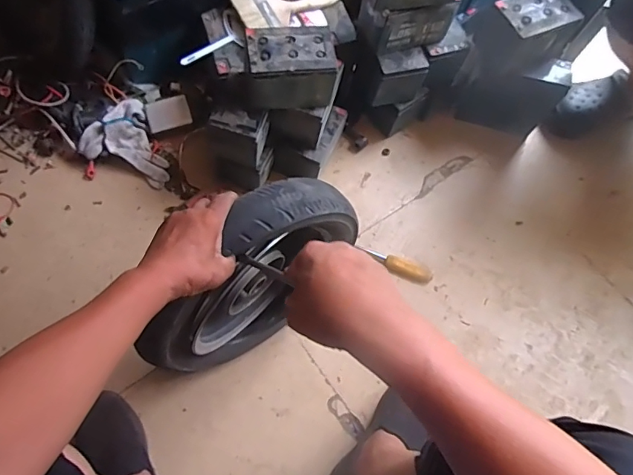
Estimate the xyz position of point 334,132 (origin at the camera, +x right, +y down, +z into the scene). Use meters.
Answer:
(0.033, -0.214, 0.961)

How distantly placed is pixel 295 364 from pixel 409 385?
56.2 cm

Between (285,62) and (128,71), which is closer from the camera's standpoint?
(285,62)

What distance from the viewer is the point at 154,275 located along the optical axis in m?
0.472

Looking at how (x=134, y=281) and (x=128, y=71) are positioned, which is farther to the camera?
(x=128, y=71)

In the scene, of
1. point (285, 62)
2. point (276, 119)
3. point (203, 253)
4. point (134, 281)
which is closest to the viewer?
point (134, 281)

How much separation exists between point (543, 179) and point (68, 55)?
3.345 ft

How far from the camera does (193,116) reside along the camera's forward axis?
0.999 metres

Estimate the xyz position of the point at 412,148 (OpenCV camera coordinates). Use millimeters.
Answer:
(209, -199, 1082)

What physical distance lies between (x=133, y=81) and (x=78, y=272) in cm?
43.1

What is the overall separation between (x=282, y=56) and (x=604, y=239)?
2.531 feet

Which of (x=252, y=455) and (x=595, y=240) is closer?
(x=252, y=455)

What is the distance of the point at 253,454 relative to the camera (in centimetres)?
79.9

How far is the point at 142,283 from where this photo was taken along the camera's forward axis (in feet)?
1.509

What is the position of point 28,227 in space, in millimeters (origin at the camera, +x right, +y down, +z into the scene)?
(-573, -20, 885)

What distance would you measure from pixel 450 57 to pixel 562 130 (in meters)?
0.333

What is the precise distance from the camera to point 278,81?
768 millimetres

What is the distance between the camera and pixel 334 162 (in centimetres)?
103.3

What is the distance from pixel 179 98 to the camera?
0.996 metres

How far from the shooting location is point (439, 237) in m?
1.010

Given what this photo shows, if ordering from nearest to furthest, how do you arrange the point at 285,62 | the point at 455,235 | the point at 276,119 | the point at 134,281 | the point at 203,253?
the point at 134,281 → the point at 203,253 → the point at 285,62 → the point at 276,119 → the point at 455,235

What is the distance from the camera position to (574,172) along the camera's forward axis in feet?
3.648

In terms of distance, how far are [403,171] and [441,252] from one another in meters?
0.197
